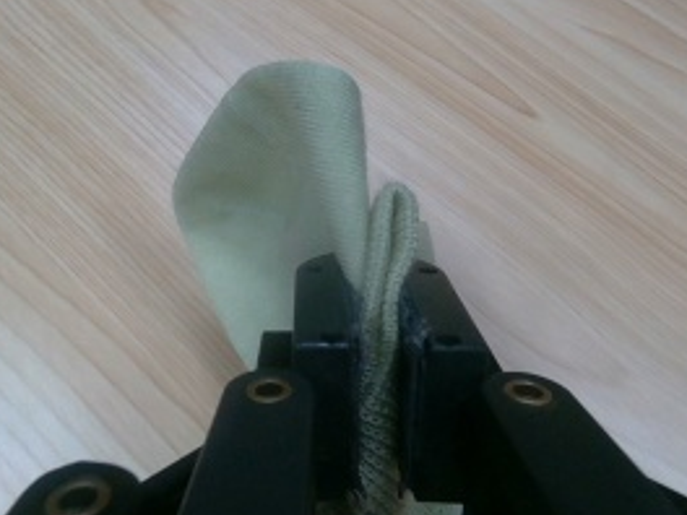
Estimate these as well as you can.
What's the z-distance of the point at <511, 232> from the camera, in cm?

19.3 cm

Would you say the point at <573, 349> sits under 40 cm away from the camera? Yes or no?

yes

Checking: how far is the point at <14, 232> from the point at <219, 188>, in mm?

79 mm

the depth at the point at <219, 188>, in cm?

14.6 cm

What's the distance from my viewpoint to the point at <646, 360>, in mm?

182 mm

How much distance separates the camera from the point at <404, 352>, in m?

0.086 m

